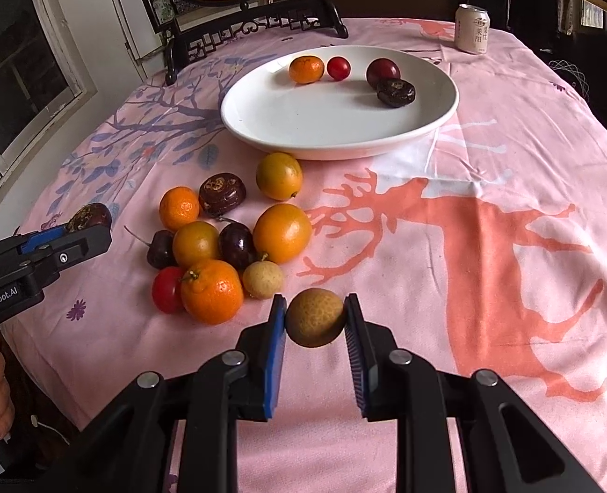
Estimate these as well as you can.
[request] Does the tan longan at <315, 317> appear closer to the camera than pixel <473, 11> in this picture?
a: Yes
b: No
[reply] a: Yes
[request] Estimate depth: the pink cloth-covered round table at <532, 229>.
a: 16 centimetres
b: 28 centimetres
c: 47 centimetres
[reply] a: 16 centimetres
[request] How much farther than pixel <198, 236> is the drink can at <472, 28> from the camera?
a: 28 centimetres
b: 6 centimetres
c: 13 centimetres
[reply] c: 13 centimetres
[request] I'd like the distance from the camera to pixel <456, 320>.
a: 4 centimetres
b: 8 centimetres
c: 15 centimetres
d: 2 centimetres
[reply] c: 15 centimetres
